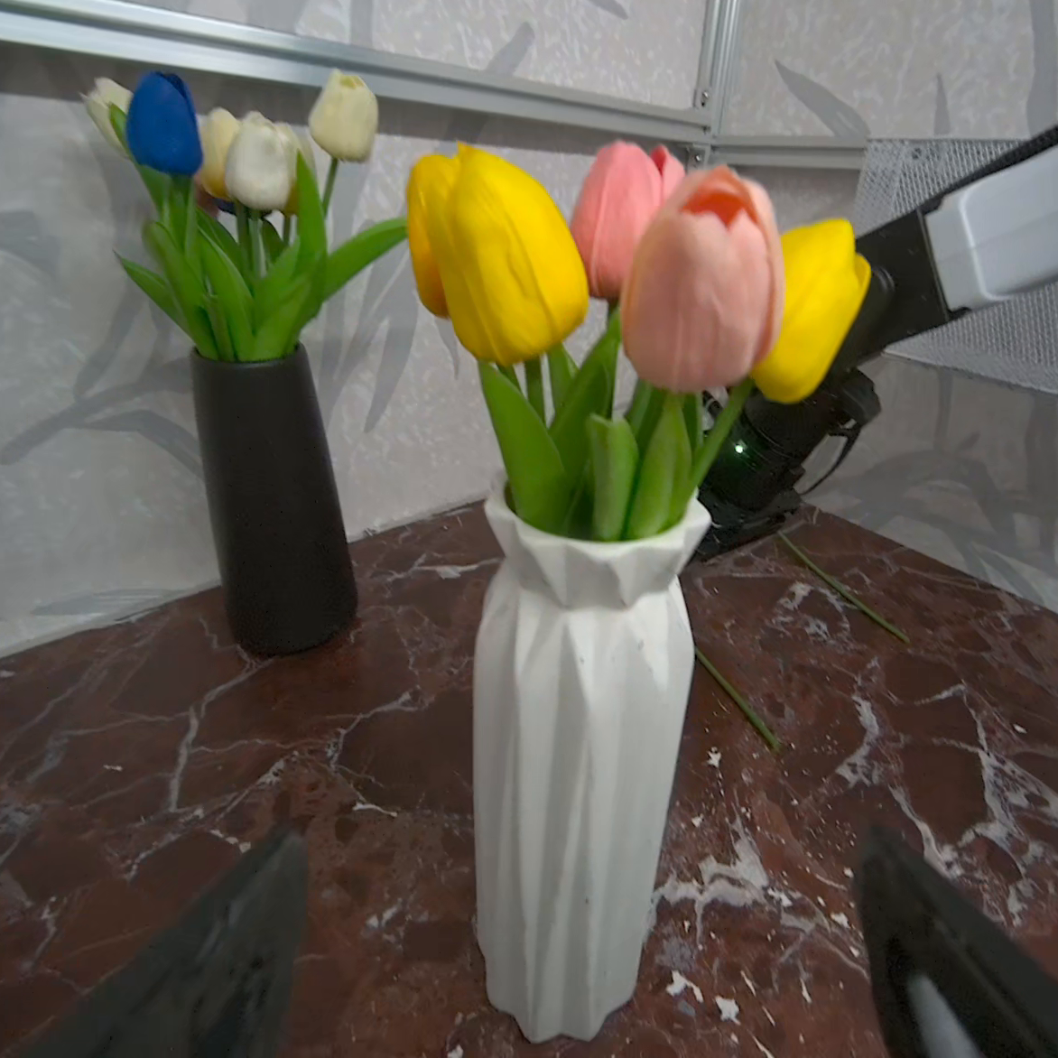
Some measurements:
Query: Does a push to the right in the image carry the black vase near (x=284, y=559) away from or toward the white vase near (x=585, y=649)?
Result: Toward.
Query: Starting from the middle of the photo, should the arm slide right or left to avoid the black vase near (x=284, y=559)?
Result: Right.
Query: To fill a windowsill from end to end, which would you need a smaller number of, the black vase near (x=284, y=559) or the flower near (x=700, y=310)?
Result: The black vase.
Query: If every pixel's y were replaced by height minus y, which side would the flower near (x=700, y=310) land on, left or right?
Result: Right.
